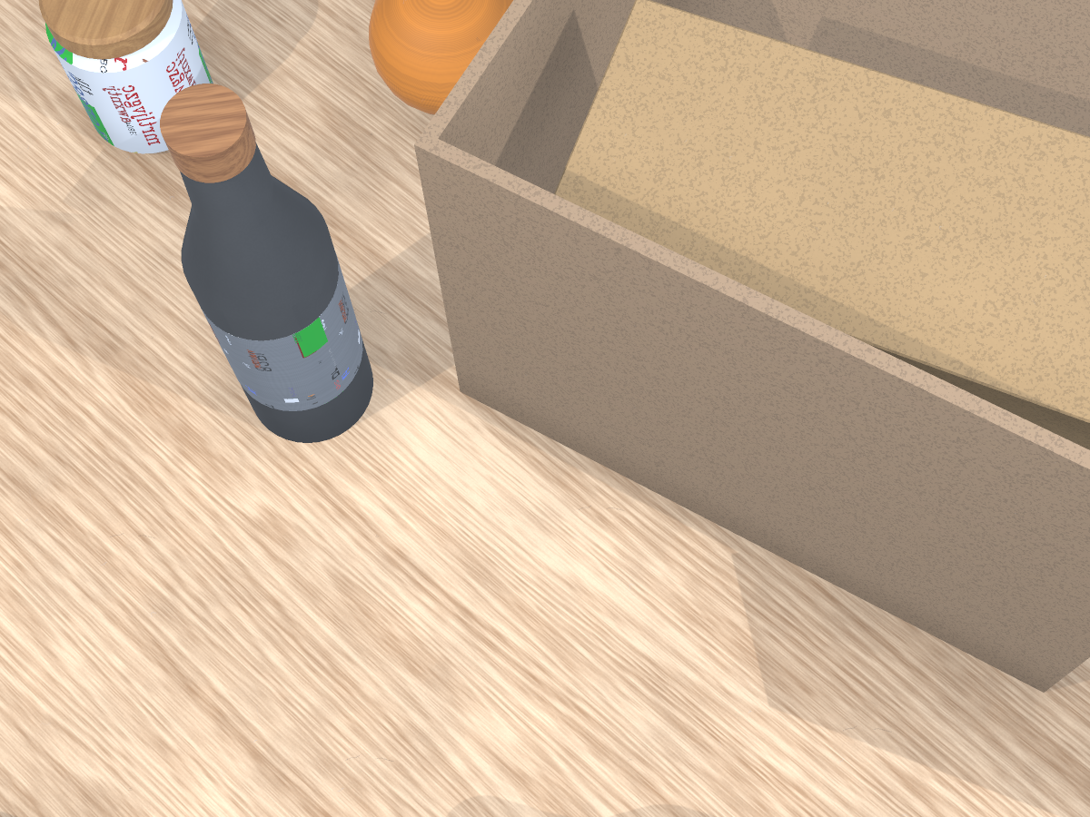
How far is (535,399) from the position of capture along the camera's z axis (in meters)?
0.697

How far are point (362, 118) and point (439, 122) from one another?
272mm

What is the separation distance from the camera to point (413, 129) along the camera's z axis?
800 millimetres

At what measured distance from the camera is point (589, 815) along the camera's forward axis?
0.664 meters

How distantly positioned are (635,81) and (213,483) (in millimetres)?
292

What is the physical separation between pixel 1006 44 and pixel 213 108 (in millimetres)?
325

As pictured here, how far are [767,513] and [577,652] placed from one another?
107 mm

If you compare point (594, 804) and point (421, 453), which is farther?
point (421, 453)

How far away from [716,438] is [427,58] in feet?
0.821

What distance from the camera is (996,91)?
2.174 ft

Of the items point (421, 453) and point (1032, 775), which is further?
point (421, 453)

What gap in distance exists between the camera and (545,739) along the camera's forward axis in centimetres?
67.7

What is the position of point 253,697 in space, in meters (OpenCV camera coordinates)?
(-0.130, 0.129, 0.687)

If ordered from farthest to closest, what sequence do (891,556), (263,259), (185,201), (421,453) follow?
(185,201) → (421,453) → (891,556) → (263,259)

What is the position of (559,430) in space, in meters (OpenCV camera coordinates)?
(0.007, 0.010, 0.715)

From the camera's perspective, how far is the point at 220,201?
554mm

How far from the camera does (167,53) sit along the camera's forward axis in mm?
734

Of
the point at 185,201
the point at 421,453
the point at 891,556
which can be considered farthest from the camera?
the point at 185,201

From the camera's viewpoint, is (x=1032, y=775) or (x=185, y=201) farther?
(x=185, y=201)

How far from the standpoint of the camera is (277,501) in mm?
723

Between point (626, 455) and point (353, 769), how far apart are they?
0.603ft

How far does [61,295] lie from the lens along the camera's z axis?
2.516 ft

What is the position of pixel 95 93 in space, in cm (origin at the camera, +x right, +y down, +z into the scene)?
(-21.7, -15.2, 74.4)
